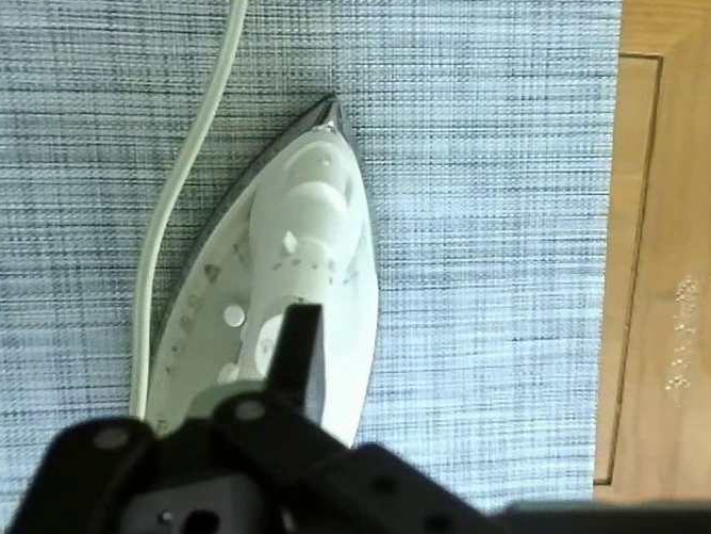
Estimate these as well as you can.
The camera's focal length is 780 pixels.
Q: Give an estimate of the distance between the spot at <700, 5> and the spot at <430, 377>. I need it in centimetres. No need to be exact.
A: 26
Q: Give me the range from the camera to the spot at <75, 317>. I need it in centimetres. No need to be exact.
A: 43
Q: Using depth, how far is the spot at <75, 317> from the spot at <127, 37> (centimetres)? No need to be exact.
A: 15
Q: What's the distance between the spot at <193, 249> and the spot at <588, 253> (centimetres)? No need to be exact.
A: 22
